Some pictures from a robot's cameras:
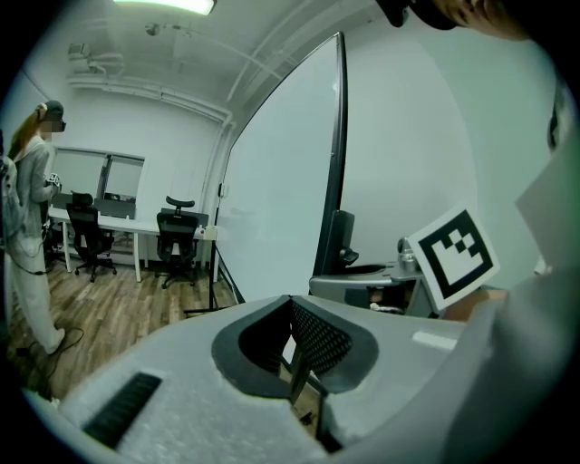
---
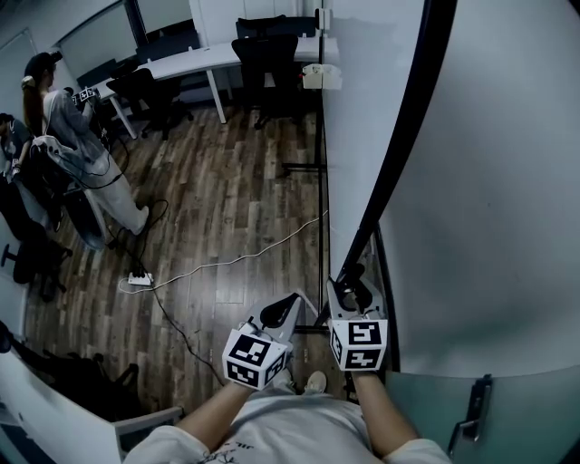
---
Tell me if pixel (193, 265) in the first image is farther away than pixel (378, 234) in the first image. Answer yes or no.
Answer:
yes
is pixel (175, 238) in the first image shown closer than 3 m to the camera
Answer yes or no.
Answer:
yes
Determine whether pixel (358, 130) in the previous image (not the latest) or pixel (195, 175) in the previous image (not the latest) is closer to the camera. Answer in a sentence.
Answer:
Of pixel (358, 130) in the previous image (not the latest) and pixel (195, 175) in the previous image (not the latest), the camera is closer to pixel (358, 130) in the previous image (not the latest).
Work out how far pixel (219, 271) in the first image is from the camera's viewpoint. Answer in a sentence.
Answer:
Pixel (219, 271) in the first image is at a depth of 2.22 m.
